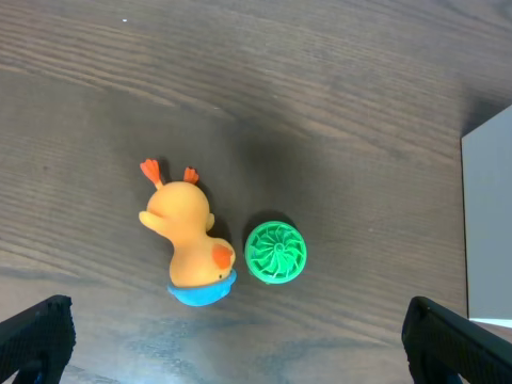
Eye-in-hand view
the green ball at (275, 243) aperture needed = 2.0 inches.
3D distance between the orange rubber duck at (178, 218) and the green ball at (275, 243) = 3.2 inches.
